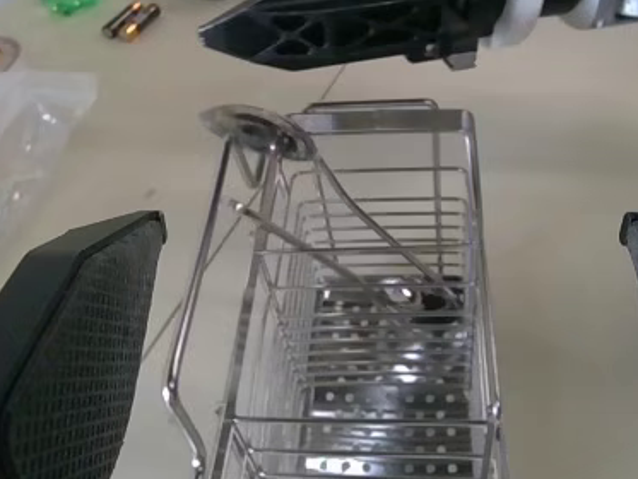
Measured from the camera, the surface at <277, 36> is 198 millimeters away.
From where the picture was taken, the metal spoon at pixel <271, 132> is about 235 millimeters away.
Between the surface at <62, 122> and the surface at <346, 89>, the lens is nearest to the surface at <62, 122>.
From where the picture was taken, the surface at <353, 353> is about 350 millimeters away.
Of the surface at <14, 183> and the surface at <476, 271>, the lower depth value goes to the surface at <476, 271>.
The depth of the surface at <124, 264> is 88 millimeters.
